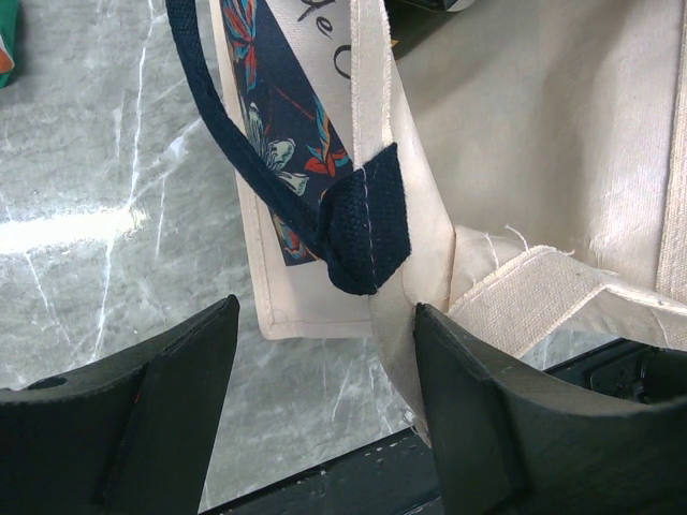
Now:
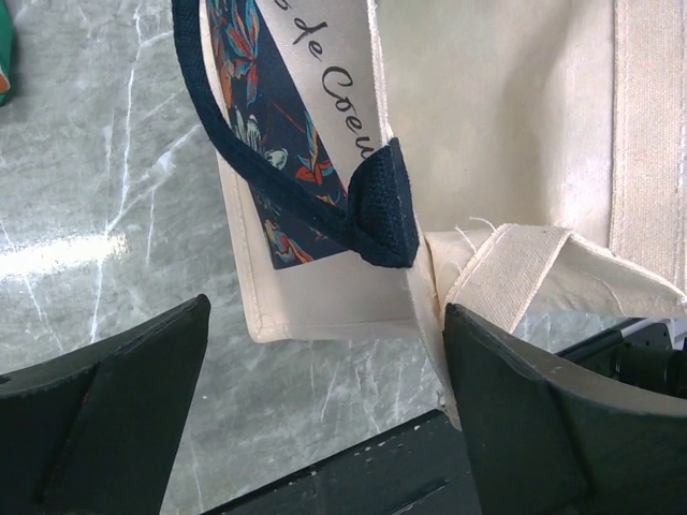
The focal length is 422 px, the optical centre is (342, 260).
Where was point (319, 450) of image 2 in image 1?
[329, 449]
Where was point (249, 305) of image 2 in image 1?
[261, 300]
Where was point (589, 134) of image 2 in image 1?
[645, 135]
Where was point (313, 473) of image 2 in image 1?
[323, 473]
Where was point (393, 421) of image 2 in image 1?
[406, 421]
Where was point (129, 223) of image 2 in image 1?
[138, 212]
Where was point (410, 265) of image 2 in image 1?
moved
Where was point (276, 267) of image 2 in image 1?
[287, 263]
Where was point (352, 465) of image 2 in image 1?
[362, 465]
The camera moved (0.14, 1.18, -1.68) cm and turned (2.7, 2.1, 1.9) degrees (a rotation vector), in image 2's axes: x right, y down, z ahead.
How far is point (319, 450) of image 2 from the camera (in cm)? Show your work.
In image 1: (329, 449)
Lens distortion: small
With the camera's turn undone = (329, 449) rotated by (-2.7, -2.1, -1.9) degrees = (320, 474)
Parallax in y = 474 - 450 = 24 px
Pixels from centre = 474 - 260 = 214 px
Depth = (focal length · move down - pixels from centre · move ahead) / parallax = (422 · 1.18 - 214 · (-1.68)) / 24 = (497.96 - (-359.52)) / 24 = 857.48 / 24 = 35.7 cm
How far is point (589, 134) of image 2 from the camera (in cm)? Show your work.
In image 1: (645, 135)
Lens distortion: small
With the camera's turn undone = (645, 135) rotated by (-2.7, -2.1, -1.9) degrees = (615, 150)
Parallax in x = 615 - 589 = 26 px
Pixels from centre = 615 - 342 = 273 px
Depth = (focal length · move right - pixels from centre · move ahead) / parallax = (422 · 0.14 - 273 · (-1.68)) / 26 = (59.08 - (-458.64)) / 26 = 517.72 / 26 = 19.9 cm
